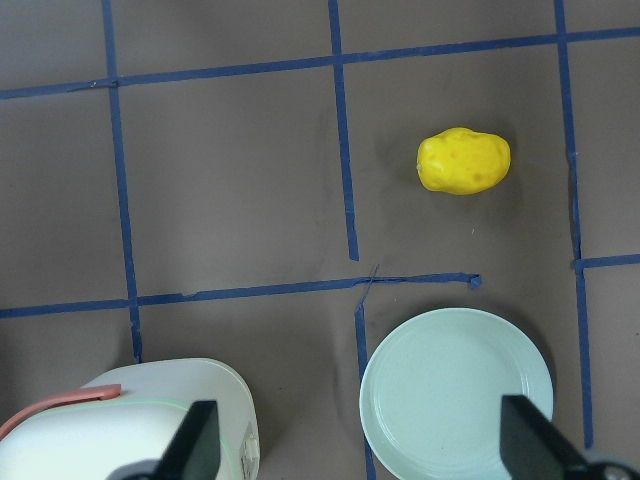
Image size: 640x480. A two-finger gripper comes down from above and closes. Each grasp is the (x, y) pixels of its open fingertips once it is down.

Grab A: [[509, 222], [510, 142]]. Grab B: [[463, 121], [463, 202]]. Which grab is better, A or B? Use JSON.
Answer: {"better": "B", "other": "slips"}

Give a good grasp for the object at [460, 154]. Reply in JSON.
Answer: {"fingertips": [[458, 204], [463, 120]]}

